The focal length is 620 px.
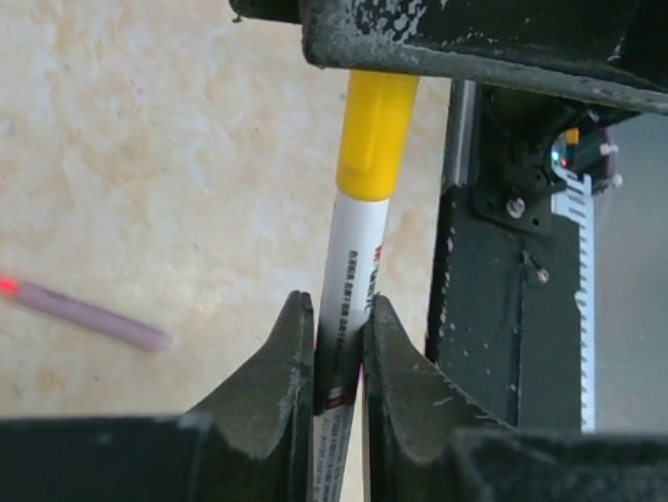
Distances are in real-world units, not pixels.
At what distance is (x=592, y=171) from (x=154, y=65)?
14.05 inches

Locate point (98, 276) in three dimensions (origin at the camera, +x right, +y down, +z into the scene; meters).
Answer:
(-0.127, 0.014, 0.337)

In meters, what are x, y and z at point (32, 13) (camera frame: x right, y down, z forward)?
(-0.182, -0.143, 0.370)

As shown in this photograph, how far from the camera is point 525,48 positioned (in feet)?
0.32

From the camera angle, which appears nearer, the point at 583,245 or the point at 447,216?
the point at 447,216

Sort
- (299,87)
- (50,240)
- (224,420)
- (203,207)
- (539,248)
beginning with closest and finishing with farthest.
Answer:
(224,420)
(50,240)
(203,207)
(299,87)
(539,248)

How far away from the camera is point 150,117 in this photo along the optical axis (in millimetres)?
379

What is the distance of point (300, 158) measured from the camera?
41.1cm

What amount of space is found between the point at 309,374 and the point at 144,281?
264 mm

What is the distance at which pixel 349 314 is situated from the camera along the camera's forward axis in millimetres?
122

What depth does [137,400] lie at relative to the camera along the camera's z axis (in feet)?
1.07

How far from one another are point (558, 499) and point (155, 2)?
435 mm

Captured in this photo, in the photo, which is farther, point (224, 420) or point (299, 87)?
point (299, 87)

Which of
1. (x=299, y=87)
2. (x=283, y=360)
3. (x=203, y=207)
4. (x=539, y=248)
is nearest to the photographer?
(x=283, y=360)

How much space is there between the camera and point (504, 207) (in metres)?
0.45

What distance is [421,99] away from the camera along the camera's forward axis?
1.546 feet

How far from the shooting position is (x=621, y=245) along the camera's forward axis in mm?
500

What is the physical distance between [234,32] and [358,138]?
0.35 metres

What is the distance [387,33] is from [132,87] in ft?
1.10

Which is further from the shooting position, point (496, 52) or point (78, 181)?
point (78, 181)

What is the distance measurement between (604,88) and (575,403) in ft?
1.22

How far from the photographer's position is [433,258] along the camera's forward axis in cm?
42.7

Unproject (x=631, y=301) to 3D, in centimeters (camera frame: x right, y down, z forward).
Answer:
(23.3, 3.9, 48.4)
